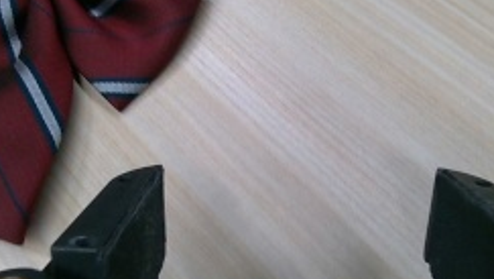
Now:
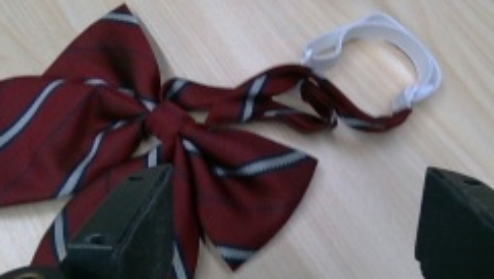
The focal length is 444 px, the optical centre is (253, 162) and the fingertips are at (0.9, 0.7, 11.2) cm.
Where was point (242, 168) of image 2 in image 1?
out of view
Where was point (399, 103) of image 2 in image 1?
out of view
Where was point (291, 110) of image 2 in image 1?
out of view
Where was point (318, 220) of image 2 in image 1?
[218, 43]
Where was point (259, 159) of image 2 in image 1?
out of view
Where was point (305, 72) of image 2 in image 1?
out of view
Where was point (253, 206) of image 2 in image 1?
[135, 35]
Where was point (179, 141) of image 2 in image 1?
out of view
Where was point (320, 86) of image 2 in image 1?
out of view
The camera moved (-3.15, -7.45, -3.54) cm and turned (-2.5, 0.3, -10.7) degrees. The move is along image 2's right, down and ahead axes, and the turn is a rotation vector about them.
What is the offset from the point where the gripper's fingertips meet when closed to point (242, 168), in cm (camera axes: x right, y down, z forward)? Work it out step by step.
Match in image 1: out of view, so can't triangulate
Depth: about 18.1 cm
Right of the camera = (x - centre x) * depth / focal length = (242 - 253) * 18.1 / 444 = -0.4 cm
Down from the camera = (y - centre y) * depth / focal length = (168 - 162) * 18.1 / 444 = 0.2 cm
From the fingertips = (right, down, depth) - fingertips = (-0.4, 0.2, 18.1) - (0.9, 0.7, 11.2) = (-1.3, -0.5, 6.9) cm
If I closed now, would that point be between the fingertips? no
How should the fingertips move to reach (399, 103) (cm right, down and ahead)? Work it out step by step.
Match in image 1: out of view, so can't triangulate
Depth: about 20.8 cm
Right of the camera = (x - centre x) * depth / focal length = (399 - 253) * 20.8 / 444 = 6.8 cm
Down from the camera = (y - centre y) * depth / focal length = (103 - 162) * 20.8 / 444 = -2.8 cm
From the fingertips = (right, down, depth) - fingertips = (6.8, -2.8, 20.8) - (0.9, 0.7, 11.2) = (5.9, -3.5, 9.6) cm
If I closed now, would that point be between the fingertips? no
